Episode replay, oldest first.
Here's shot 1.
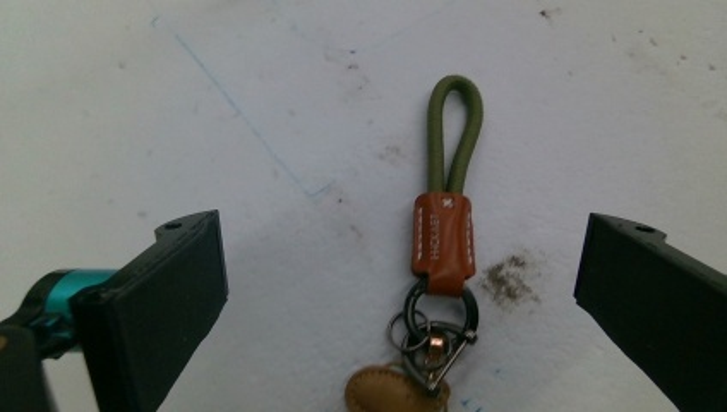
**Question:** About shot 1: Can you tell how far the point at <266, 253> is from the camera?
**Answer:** approximately 0.149m

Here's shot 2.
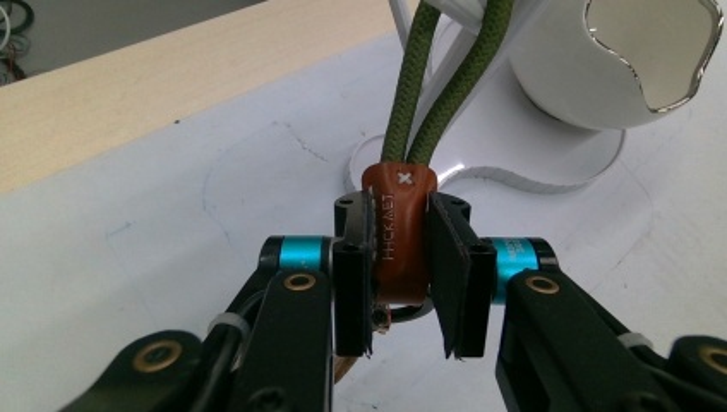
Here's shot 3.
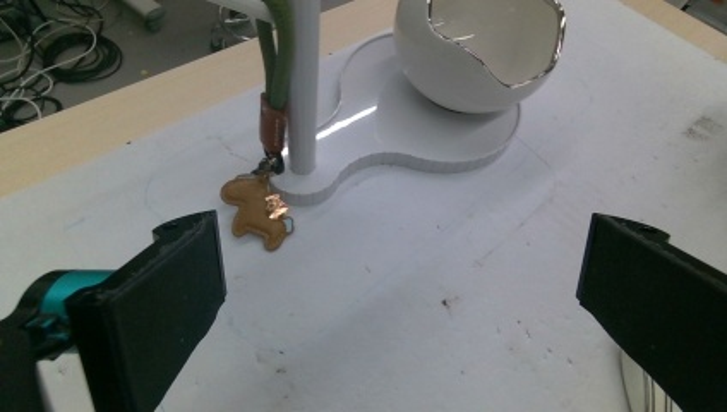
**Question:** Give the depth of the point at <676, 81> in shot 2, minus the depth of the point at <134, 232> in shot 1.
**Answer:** 0.102m

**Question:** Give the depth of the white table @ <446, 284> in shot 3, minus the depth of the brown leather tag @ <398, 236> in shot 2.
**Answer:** 0.161m

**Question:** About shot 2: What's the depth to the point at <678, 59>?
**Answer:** approximately 0.260m

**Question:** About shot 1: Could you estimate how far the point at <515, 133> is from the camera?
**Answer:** approximately 0.173m

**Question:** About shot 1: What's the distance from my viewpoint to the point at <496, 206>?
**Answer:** approximately 0.158m

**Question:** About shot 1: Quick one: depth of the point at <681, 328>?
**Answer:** approximately 0.069m

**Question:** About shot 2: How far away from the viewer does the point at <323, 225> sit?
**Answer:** approximately 0.225m

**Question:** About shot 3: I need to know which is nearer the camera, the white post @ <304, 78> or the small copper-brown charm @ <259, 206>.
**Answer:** the white post

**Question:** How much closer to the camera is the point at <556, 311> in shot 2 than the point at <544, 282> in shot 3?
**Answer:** 0.205m

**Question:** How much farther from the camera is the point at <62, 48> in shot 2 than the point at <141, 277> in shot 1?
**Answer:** 0.855m

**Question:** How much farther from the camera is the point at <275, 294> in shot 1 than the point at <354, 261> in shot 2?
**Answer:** 0.067m

